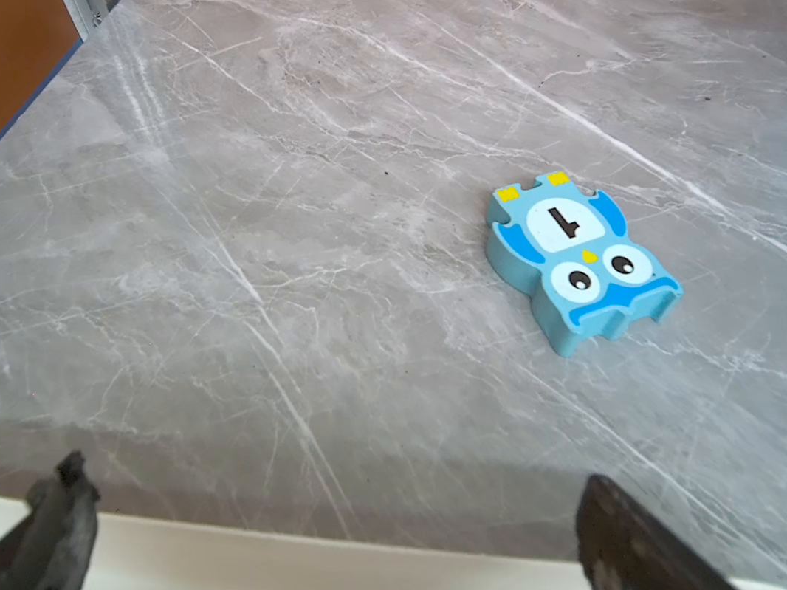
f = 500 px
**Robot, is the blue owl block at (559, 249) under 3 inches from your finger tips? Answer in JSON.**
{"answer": false}

